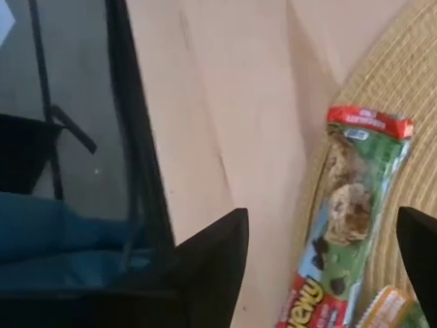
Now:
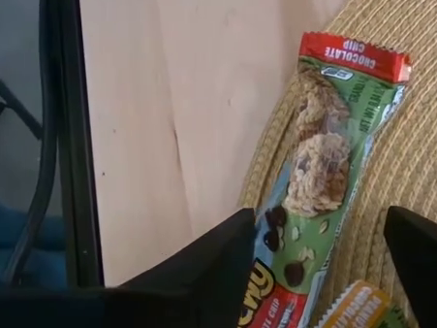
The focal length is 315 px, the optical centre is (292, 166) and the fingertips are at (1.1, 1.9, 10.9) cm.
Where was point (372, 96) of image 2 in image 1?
[384, 153]
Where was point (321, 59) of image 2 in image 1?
[344, 123]
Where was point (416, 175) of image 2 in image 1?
[425, 201]
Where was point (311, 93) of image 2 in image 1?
[338, 152]
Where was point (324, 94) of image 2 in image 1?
[348, 153]
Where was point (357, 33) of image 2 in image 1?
[368, 91]
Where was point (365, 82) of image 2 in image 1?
[379, 141]
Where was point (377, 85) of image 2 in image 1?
[388, 142]
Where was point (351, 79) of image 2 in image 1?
[368, 139]
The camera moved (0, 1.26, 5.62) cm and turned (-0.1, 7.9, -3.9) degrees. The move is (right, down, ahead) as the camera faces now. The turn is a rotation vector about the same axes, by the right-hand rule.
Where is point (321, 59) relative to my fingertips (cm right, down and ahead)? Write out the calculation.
Match in image 1: (344, 123)
Lens distortion: small
With the camera's turn undone = (344, 123) rotated by (0.1, -7.9, 3.9) degrees = (303, 125)
Parallax in y = 125 − 59 = 66 px
Pixels from centre = 125 − 166 = -41 px
Depth = (focal length × move down − pixels from centre × move ahead) ÷ parallax = (315 × 1.26 − (-41) × 5.62) ÷ 66 = (396.9 − (-230.42)) ÷ 66 = 627.32 ÷ 66 = 9.5 cm
Right of the camera = (x − centre x) × depth ÷ focal length = (321 − 292) × 9.5 ÷ 315 = 0.9 cm
Down from the camera = (y − centre y) × depth ÷ focal length = (59 − 166) × 9.5 ÷ 315 = -3.2 cm
From the fingertips = (right, down, depth) − fingertips = (0.9, -3.2, 9.5) − (1.1, 1.9, 10.9) = (-0.2, -5.1, -1.4) cm
Between the fingers? no
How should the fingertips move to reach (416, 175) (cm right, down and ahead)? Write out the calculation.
Match in image 1: (425, 201)
Lens distortion: small
With the camera's turn undone = (425, 201) rotated by (0.1, -7.9, 3.9) degrees = (374, 206)
Parallax in x = 374 − 416 = -42 px
Pixels from centre = 374 − 292 = 82 px
Depth = (focal length × move right − pixels from centre × move ahead) ÷ parallax = (315 × 0 − 82 × 5.62) ÷ (-42) = (0 − 460.84) ÷ (-42) = -460.84 ÷ (-42) = 11.0 cm
Right of the camera = (x − centre x) × depth ÷ focal length = (416 − 292) × 11.0 ÷ 315 = 4.3 cm
Down from the camera = (y − centre y) × depth ÷ focal length = (175 − 166) × 11.0 ÷ 315 = 0.3 cm
From the fingertips = (right, down, depth) − fingertips = (4.3, 0.3, 11.0) − (1.1, 1.9, 10.9) = (3.2, -1.6, 0.1) cm
Between the fingers? maybe
